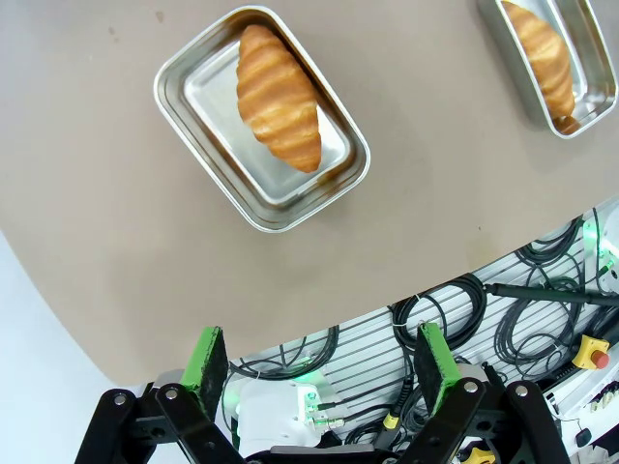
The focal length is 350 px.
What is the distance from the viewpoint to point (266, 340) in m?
0.44

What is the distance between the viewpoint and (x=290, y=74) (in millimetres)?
276

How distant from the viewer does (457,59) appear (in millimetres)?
302

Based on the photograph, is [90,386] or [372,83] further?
[90,386]

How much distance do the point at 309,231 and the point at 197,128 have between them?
0.16m

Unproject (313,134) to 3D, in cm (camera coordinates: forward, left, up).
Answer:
(30.1, -0.4, 9.0)

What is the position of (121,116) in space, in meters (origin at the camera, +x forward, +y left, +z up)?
(0.320, 0.200, 0.128)

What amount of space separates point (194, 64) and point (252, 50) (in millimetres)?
68

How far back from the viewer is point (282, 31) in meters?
0.26

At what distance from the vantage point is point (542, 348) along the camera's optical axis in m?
0.64

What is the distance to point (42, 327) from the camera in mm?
515

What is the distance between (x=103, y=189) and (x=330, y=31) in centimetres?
29.9

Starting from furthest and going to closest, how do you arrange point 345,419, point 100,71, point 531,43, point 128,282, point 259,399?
1. point 345,419
2. point 259,399
3. point 128,282
4. point 100,71
5. point 531,43

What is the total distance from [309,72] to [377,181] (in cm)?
13.0

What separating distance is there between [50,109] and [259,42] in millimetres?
263

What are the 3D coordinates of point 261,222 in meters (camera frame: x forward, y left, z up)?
(0.335, 0.046, 0.014)

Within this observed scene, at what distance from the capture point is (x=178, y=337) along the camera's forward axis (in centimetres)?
44.0

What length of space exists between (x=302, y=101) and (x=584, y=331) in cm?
81.8

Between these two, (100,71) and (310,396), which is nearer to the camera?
(100,71)

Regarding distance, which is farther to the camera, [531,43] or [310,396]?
[310,396]

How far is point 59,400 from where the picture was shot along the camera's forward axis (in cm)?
52.3

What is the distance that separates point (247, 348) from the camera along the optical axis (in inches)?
17.59

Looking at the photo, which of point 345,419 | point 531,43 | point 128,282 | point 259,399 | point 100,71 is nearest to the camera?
point 531,43
